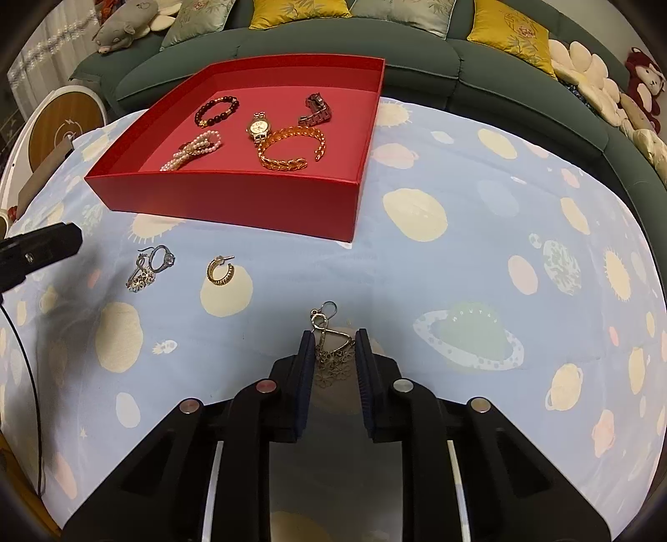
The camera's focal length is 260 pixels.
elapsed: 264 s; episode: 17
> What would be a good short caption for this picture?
Sorting jewelry on a planet-print tablecloth
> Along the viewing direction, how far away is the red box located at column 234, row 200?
0.138 meters
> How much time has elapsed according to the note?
The elapsed time is 264 seconds.
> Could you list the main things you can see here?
Jewelry, red box, patterned tablecloth, gripper, green sofa, cushions, plush toys
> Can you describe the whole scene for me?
A black two-fingered gripper reaches over a table covered with a light blue cloth printed with planets, where some metallic jewelry lies. Behind it is an open red box holding bracelets and a watch. A green sofa with yellow and pale patterned cushions and some plush toys curves around the far side.
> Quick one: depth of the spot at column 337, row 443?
0.103 meters
